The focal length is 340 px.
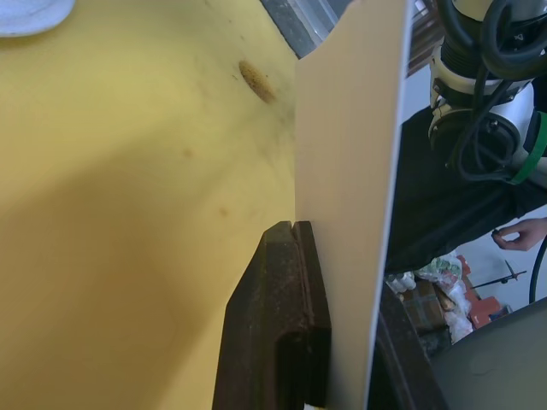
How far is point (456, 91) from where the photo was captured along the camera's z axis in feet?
0.75

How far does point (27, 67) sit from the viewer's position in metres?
0.13

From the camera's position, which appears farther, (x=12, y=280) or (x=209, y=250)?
(x=209, y=250)

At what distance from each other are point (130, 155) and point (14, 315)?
76mm

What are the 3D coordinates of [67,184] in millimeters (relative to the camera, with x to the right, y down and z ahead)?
(-75, -7, 120)

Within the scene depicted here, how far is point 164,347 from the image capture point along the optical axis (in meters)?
0.12

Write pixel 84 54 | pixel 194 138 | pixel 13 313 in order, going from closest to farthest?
1. pixel 13 313
2. pixel 84 54
3. pixel 194 138

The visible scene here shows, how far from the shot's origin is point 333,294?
0.200ft

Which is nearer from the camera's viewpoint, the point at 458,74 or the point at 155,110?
the point at 155,110

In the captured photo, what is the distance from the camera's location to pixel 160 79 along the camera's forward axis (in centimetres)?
18.8

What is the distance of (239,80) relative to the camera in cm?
26.2

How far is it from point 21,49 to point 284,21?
0.34 metres

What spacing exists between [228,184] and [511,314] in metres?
0.23

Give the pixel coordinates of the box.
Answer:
[351,171]

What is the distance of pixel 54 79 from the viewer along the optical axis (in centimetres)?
13.6

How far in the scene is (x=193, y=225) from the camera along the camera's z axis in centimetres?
15.8

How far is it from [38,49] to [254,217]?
127 mm

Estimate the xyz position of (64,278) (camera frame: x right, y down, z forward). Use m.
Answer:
(-0.067, 0.023, 0.106)
